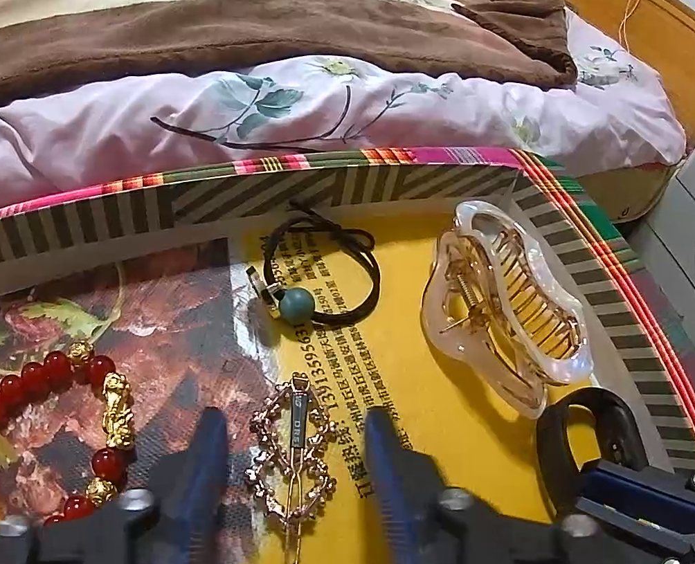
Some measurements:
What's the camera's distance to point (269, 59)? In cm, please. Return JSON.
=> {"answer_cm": 40.8}
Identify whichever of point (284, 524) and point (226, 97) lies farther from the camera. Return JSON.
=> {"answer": "point (226, 97)"}
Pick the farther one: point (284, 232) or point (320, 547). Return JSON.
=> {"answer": "point (284, 232)"}
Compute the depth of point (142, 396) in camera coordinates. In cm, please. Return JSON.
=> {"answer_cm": 12.2}
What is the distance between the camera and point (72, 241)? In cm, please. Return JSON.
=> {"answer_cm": 13.5}
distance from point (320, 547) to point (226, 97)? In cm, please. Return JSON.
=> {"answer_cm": 35.7}
